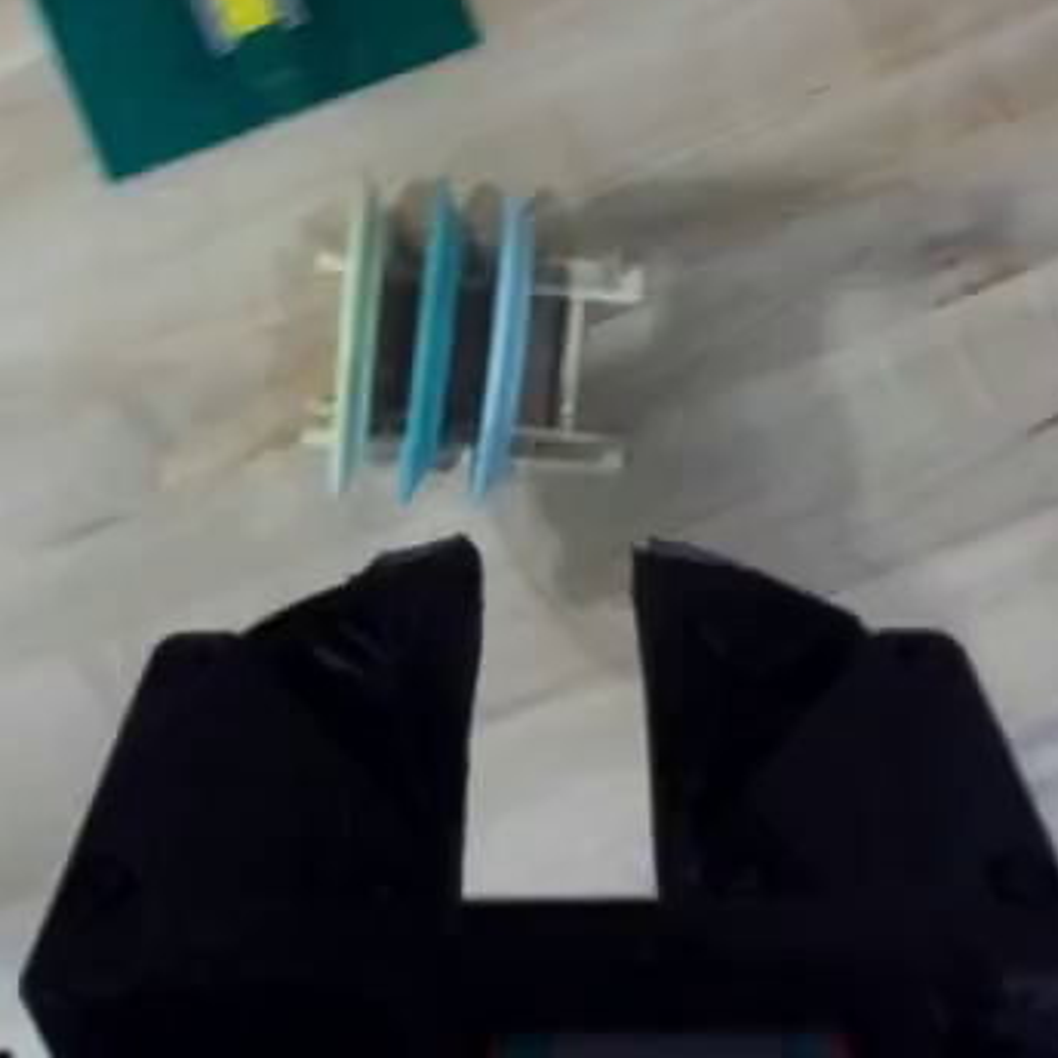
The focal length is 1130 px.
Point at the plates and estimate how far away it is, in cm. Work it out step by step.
Location: (438, 339)
Edges: (416, 488), (451, 192)
Size in pixels = √((451 − 416)² + (488 − 192)²) = 298 px
True size ≈ 9.5 cm
Distance = focal length × true size ÷ size in pixels = 1130 × 9.5 ÷ 298 = 36.0 cm
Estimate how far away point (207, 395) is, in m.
0.46
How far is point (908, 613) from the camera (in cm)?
45.2
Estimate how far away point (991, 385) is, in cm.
44.5
